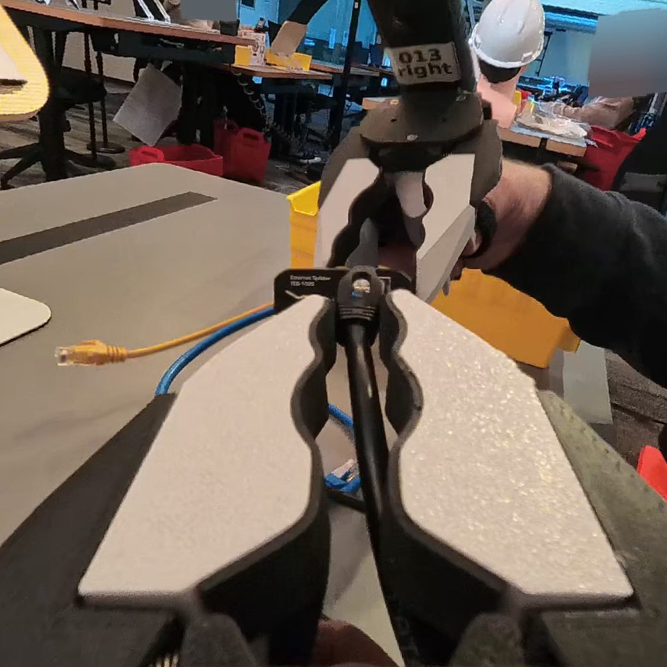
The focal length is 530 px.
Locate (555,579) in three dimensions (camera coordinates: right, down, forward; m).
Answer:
(0.027, 0.030, 0.063)

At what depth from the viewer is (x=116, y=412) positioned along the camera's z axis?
0.361 meters

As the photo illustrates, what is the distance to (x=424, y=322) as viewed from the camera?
11.2cm

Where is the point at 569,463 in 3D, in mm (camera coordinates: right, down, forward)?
(35, 19, 78)

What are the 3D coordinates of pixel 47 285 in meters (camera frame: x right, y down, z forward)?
(-0.261, -0.044, 0.504)

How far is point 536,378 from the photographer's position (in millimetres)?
483

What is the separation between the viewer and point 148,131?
143.48 inches

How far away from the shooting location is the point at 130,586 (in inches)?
2.52

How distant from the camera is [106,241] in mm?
615

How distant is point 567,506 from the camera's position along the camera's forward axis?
71mm

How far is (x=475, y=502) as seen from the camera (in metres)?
0.072

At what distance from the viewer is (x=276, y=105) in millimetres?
4334
